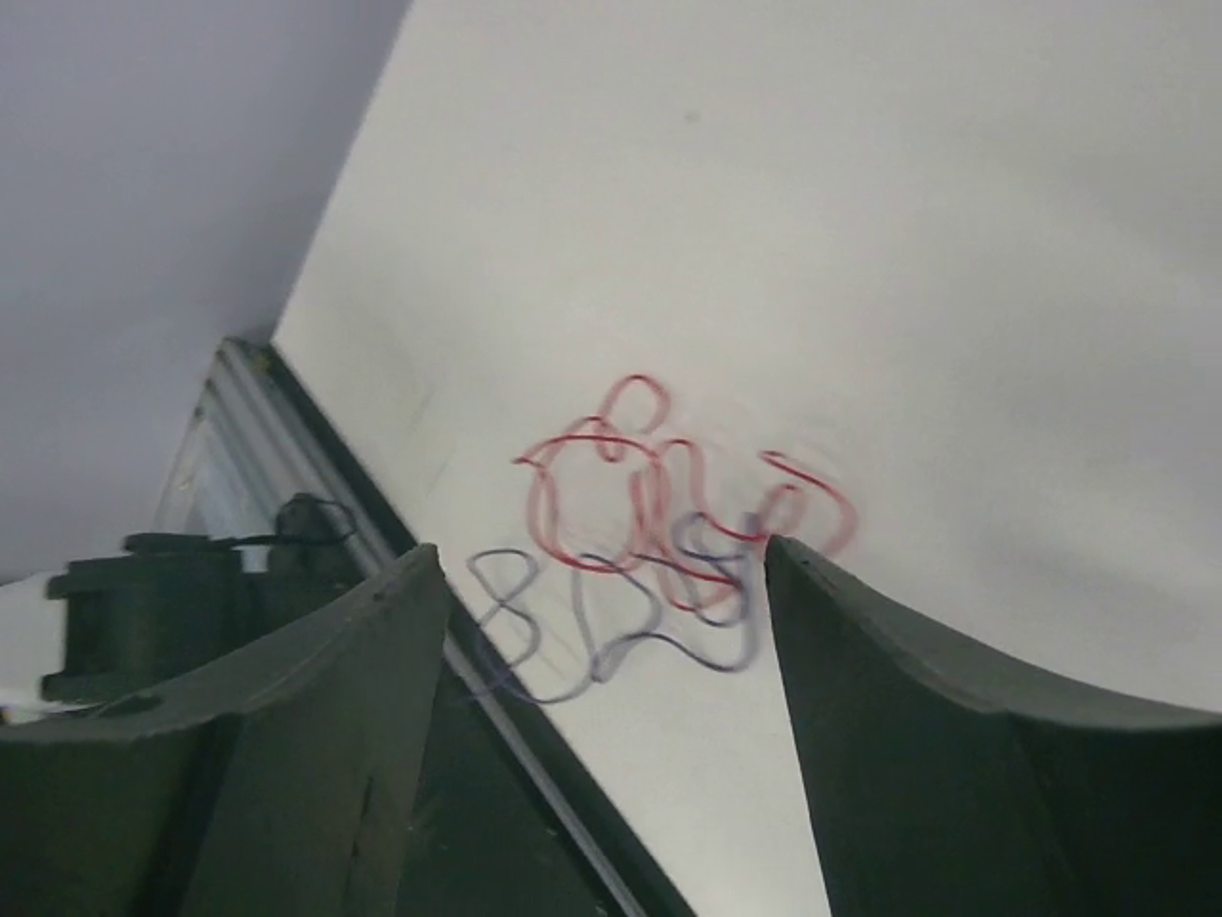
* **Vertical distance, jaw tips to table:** 151 millimeters
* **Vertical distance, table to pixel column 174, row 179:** 76 millimeters
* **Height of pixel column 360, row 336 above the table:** 0 millimeters
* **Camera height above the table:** 267 millimeters
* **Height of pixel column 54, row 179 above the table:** 142 millimeters
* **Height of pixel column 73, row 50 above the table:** 151 millimeters
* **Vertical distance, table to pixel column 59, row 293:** 121 millimeters
